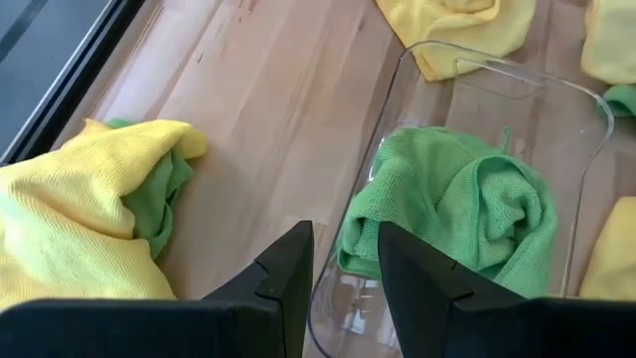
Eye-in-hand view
- For a grab at the centre of this view, which way should the robot correct to get the yellow towel @ (74, 255), right or left?
- Left.
- To tow the green cloth @ (451, 189) toward the nearer side edge of the picture, do you pull it left?
- No.
- If someone looks at a mirrored copy of this photo, which side, left or right, should they search for the green cloth @ (451, 189)?
- Left.
- Suppose you trimmed away the left half of the picture. Would most of the yellow towel @ (74, 255) remain?
- No.
